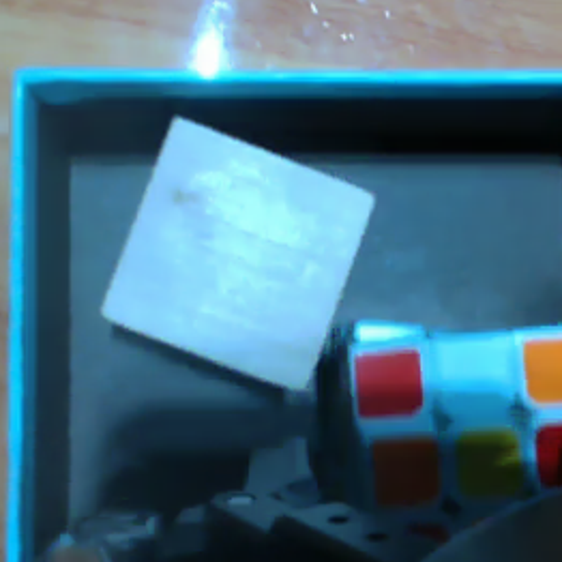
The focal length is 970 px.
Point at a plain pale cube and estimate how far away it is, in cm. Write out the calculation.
Location: (249, 226)
Edges: (137, 217), (340, 295)
Size in the image = sqrt((340 - 137)**2 + (295 - 217)**2) = 217 px
True size ~ 4.7 cm
Depth = focal length * true size / size in the image = 970 * 4.7 / 217 = 21.0 cm
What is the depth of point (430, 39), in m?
0.278
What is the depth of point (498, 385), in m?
0.196
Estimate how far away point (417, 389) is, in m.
0.195
